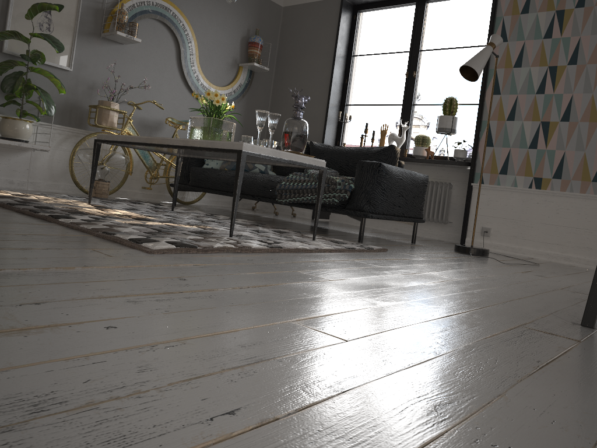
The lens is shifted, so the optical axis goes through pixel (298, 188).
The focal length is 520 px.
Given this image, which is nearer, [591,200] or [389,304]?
[389,304]

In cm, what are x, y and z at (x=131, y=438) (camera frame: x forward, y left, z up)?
(57, 18, -28)

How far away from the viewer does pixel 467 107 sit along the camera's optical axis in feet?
122

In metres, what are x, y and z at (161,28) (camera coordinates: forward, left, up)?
(5.29, 1.40, 1.64)

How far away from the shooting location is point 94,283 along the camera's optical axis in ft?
4.22

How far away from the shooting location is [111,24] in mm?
4831

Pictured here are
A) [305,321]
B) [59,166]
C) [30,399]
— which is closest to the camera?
[30,399]

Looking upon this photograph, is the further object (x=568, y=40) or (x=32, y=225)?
(x=568, y=40)

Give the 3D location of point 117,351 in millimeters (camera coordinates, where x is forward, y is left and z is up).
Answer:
(835, 293, -263)

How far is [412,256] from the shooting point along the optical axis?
3154 millimetres

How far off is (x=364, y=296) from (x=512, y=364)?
1.92ft

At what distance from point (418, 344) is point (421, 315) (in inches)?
12.2

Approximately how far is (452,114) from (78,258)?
4191 mm

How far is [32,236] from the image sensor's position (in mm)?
1909

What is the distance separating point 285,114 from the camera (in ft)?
21.1

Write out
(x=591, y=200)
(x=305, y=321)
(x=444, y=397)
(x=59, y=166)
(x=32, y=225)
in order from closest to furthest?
(x=444, y=397) < (x=305, y=321) < (x=32, y=225) < (x=591, y=200) < (x=59, y=166)

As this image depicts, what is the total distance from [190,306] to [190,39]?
4.81 metres

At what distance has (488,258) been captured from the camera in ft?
12.3

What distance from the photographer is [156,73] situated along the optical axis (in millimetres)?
5294

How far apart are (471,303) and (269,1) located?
18.0ft

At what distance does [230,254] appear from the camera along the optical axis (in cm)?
214

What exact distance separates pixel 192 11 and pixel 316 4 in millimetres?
1568

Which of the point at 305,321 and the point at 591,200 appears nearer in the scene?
the point at 305,321
